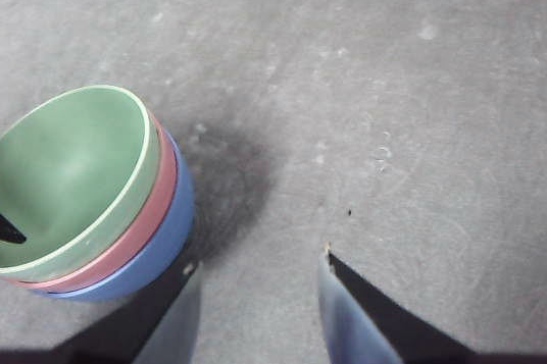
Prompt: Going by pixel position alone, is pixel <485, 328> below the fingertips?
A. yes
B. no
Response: A

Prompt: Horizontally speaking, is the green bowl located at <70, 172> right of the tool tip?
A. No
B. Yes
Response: A

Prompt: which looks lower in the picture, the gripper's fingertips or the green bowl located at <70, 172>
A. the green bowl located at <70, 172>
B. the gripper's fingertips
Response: B

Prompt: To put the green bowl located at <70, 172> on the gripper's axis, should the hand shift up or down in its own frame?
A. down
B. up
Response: A

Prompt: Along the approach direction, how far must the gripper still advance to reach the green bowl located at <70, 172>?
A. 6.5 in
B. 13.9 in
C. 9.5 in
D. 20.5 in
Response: C

